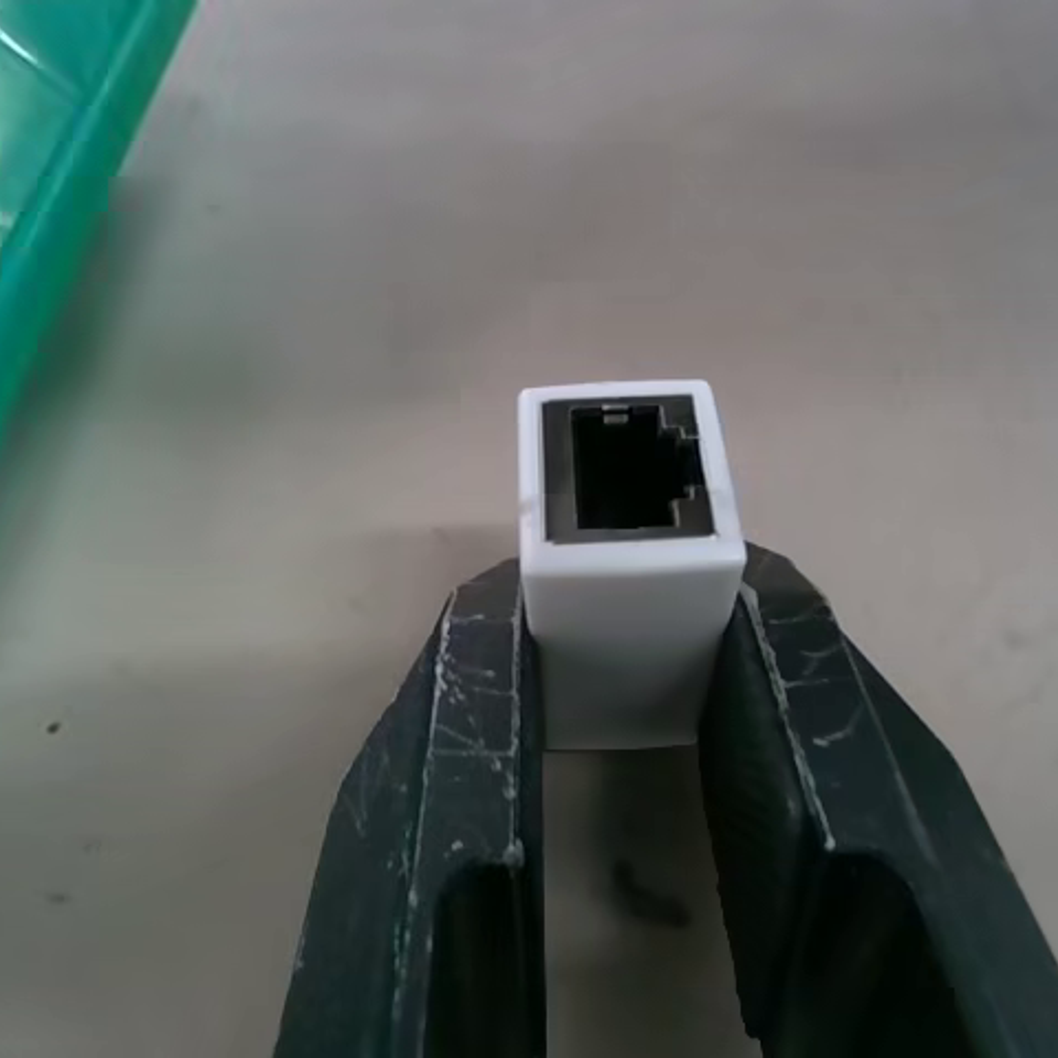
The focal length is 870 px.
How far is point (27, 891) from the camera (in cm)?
9.0
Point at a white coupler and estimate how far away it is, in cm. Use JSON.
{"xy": [624, 532], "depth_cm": 7.5}
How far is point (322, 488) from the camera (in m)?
0.116
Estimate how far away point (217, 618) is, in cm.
10.6
